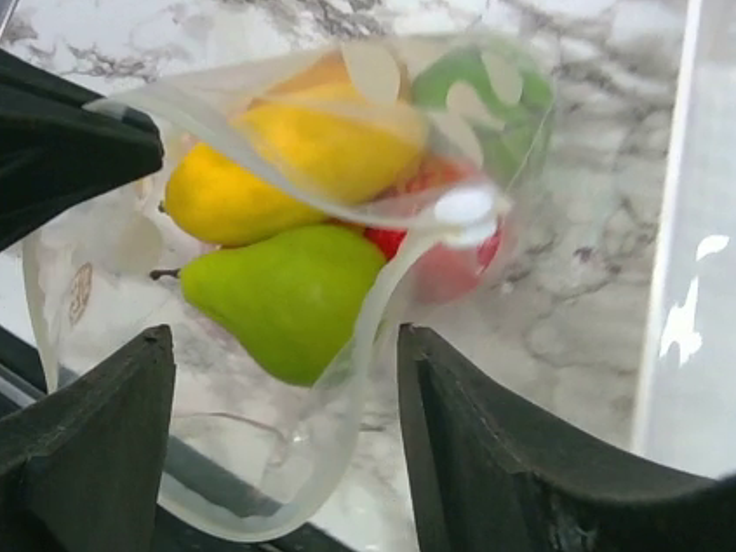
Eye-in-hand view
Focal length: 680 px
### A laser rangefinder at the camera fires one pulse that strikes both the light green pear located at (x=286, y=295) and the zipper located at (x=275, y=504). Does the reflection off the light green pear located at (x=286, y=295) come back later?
no

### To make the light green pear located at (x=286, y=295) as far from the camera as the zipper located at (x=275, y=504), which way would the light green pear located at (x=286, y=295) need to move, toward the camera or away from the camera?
away from the camera

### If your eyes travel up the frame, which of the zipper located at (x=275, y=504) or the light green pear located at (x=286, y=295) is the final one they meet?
the light green pear

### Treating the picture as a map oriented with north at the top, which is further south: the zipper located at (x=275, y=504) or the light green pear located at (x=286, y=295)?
the zipper

